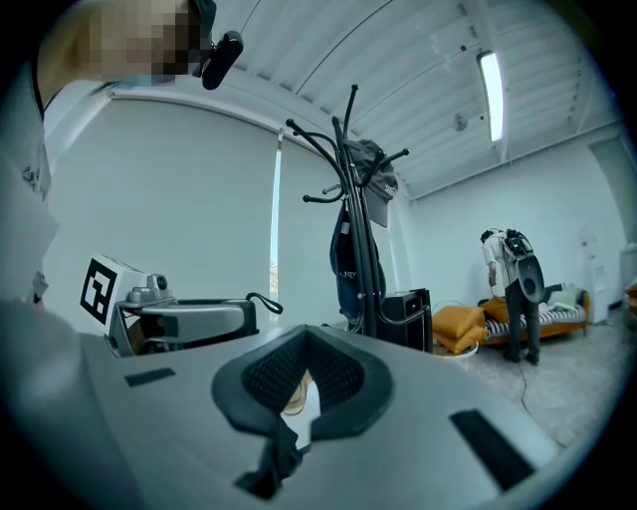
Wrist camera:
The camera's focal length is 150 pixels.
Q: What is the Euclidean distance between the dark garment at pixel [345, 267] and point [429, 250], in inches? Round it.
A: 100 inches
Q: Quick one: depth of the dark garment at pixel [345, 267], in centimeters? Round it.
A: 36 centimeters
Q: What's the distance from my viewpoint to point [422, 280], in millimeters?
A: 1928 millimeters
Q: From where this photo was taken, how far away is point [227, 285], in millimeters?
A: 737 millimeters
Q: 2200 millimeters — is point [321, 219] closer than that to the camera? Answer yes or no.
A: yes
